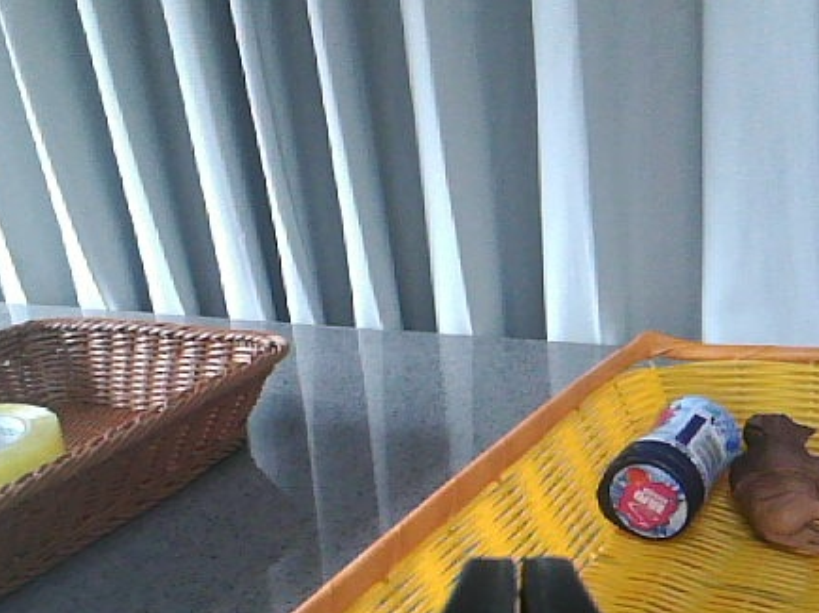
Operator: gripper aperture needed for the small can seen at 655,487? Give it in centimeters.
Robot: about 4 cm
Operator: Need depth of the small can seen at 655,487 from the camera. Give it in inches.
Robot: about 18 in
